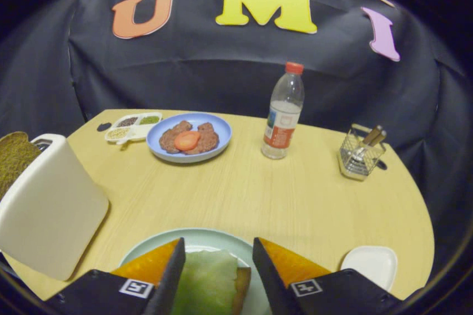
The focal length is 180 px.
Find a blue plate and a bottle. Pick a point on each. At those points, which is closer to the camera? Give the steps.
Blue plate: at (197, 118), depth ≈ 48.4 cm
Bottle: at (288, 92), depth ≈ 27.8 cm
Compare the depths: 27.8 < 48.4
Answer: bottle
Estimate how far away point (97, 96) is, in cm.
66.2
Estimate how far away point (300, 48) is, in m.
0.438
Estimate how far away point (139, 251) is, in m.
0.191
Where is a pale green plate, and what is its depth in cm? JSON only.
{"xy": [202, 239], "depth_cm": 22.1}
